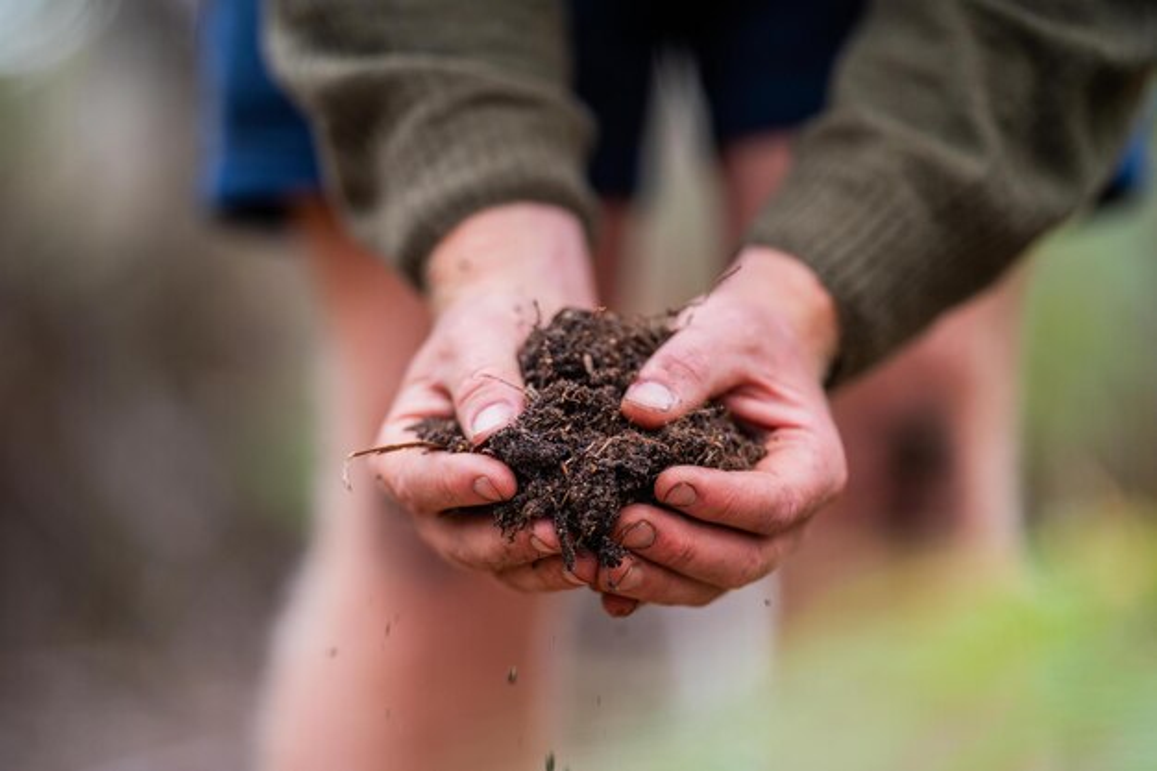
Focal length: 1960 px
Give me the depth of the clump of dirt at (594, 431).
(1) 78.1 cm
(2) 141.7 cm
(1)
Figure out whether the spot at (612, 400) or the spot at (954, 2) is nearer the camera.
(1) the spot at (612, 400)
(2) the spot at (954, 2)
(1)
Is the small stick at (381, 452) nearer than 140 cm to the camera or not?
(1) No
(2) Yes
(2)
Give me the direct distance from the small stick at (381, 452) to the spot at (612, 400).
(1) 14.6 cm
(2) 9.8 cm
(2)
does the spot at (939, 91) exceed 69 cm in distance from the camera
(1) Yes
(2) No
(1)
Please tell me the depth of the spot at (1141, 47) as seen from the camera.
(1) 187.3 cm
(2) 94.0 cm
(2)
